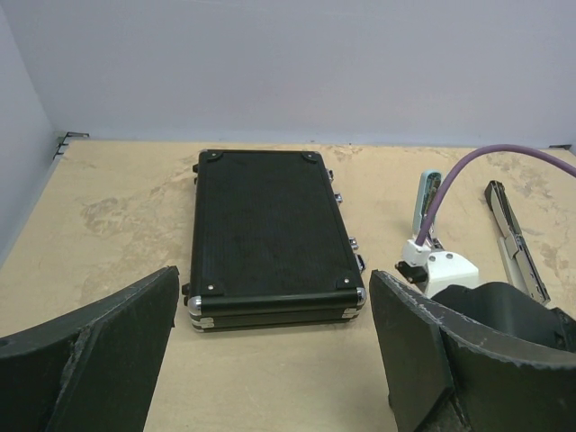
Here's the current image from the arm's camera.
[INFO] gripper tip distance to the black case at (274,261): 28.1 centimeters
